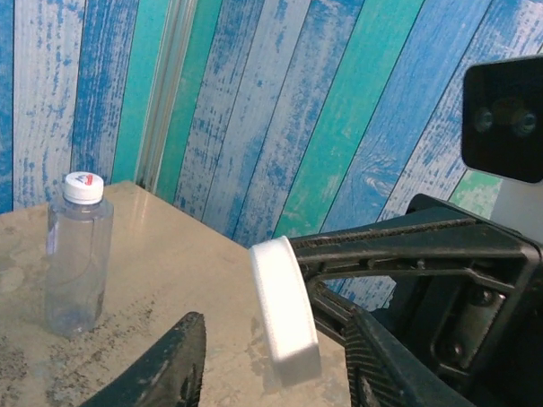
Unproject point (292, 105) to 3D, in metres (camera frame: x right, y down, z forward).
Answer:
(0.036, -0.171, 0.610)

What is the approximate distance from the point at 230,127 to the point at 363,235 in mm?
588

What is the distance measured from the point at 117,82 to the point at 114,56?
0.04 meters

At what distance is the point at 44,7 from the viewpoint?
1.498 feet

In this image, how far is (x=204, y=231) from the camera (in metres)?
0.65

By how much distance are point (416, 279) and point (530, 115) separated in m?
0.07

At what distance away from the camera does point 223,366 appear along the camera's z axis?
41.2 centimetres

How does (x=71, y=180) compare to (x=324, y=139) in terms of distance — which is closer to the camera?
(x=71, y=180)

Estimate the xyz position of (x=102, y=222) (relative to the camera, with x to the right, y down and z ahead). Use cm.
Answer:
(-15.9, 1.8, 32.9)

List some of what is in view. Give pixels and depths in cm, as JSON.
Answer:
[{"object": "capped bottle", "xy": [74, 261], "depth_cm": 32.9}]

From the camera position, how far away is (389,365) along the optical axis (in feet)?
0.21

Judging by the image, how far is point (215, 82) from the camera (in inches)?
26.11

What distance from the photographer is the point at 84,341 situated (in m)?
0.38

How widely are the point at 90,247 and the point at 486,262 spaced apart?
327 mm

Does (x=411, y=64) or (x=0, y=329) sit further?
(x=411, y=64)

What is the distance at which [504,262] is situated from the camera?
0.11 metres

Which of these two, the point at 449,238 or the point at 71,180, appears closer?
the point at 449,238

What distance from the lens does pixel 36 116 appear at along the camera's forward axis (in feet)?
1.67
